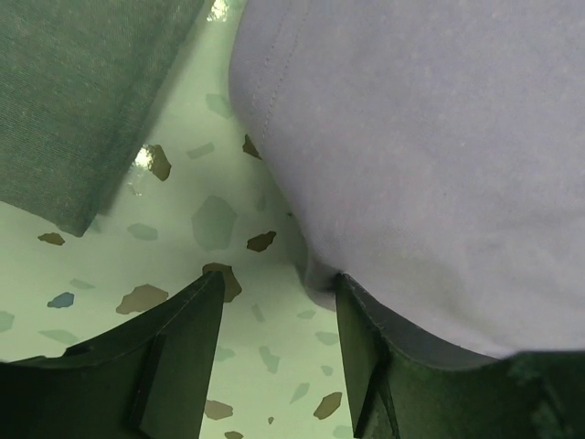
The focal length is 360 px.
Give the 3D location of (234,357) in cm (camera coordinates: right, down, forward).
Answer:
(-3.1, 6.5, 17.2)

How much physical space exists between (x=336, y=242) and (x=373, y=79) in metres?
0.068

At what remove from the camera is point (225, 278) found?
0.157m

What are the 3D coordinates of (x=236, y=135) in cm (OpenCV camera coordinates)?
(-2.4, -3.3, 13.7)

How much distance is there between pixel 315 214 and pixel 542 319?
0.154 metres

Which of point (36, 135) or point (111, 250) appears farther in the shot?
point (111, 250)

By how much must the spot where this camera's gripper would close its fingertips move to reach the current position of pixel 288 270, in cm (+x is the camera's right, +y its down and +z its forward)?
(0.4, -0.3, 1.3)

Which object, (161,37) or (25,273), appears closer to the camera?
(161,37)

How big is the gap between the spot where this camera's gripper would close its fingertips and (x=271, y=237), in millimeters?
19

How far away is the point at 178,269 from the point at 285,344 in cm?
6.5

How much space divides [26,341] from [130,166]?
3.52 inches

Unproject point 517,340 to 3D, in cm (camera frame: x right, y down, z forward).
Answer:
(12.5, 6.7, 20.1)

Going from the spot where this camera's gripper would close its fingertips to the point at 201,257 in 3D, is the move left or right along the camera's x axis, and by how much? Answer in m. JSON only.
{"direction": "left", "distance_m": 0.033}

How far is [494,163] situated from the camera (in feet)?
0.529

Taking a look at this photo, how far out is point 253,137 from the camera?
0.443ft

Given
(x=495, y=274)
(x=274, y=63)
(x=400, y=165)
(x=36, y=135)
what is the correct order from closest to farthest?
(x=36, y=135) < (x=274, y=63) < (x=400, y=165) < (x=495, y=274)

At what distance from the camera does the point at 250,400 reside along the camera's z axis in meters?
0.183

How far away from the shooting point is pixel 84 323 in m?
0.151

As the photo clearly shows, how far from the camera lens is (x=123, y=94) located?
10.8cm

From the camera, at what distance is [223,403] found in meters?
0.180

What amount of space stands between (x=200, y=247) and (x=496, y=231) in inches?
5.53

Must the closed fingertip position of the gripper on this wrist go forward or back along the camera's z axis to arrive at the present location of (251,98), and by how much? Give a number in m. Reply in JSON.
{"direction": "back", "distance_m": 0.021}

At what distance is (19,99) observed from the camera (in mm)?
99

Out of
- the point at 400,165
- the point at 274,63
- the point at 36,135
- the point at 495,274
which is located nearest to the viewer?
the point at 36,135

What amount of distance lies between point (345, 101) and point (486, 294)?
0.125 meters

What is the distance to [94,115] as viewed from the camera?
0.106 metres

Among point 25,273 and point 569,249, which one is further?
point 569,249
